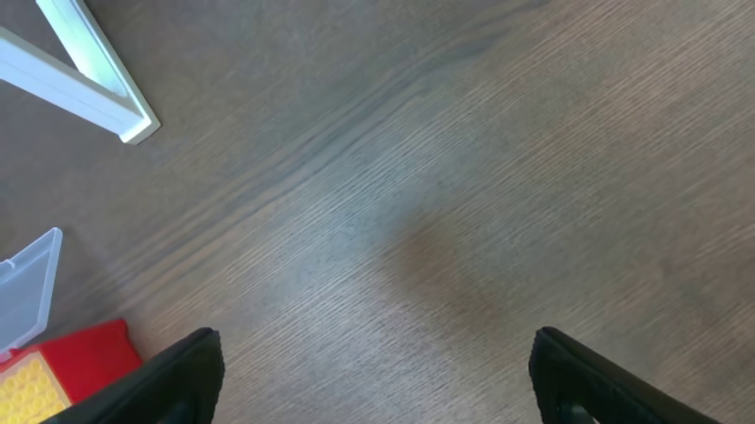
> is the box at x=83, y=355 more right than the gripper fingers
no
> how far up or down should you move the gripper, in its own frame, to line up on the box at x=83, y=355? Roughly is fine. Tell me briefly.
About 0.11 metres down.
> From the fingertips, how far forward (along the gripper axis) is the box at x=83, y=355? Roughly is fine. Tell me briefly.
0.09 metres from the fingertips.
